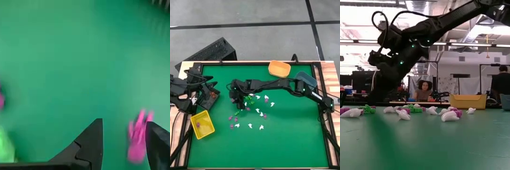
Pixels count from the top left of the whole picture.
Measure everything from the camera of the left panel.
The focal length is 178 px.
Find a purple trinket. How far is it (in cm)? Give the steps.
Position in the image: (137, 137)
Edges: (132, 162), (143, 109)
Size in pixels = sqrt((143 - 132)^2 + (162 - 109)^2) = 54 px
Actual size ≈ 4.2 cm
Depth = focal length * actual size / size in pixels = 178 * 4.2 / 54 = 13.8 cm
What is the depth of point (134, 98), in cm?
15.0
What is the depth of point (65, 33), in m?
0.173
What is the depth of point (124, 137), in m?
0.139
